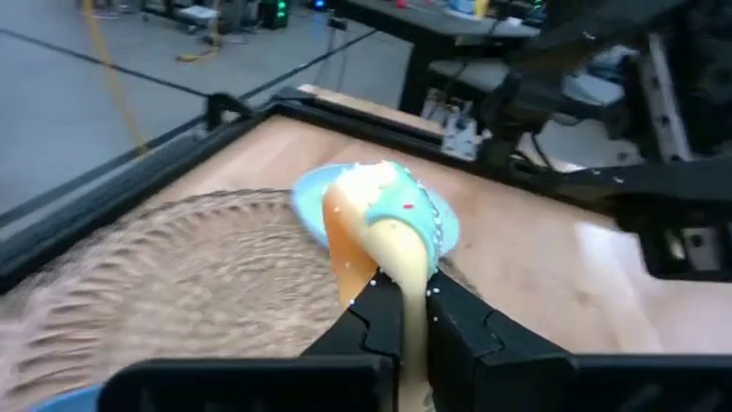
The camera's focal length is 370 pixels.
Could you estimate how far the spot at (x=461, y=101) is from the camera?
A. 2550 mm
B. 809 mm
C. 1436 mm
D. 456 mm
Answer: B.
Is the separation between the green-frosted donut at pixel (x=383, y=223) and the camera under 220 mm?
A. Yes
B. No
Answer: A.
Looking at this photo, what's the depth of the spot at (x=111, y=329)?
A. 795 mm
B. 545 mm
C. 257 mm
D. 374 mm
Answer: C.
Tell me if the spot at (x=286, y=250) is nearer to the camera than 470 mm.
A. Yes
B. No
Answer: A.
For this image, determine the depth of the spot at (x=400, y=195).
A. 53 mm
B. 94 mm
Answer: B.
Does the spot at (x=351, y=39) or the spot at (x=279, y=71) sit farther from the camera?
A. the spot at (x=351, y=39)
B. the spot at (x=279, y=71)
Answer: A.
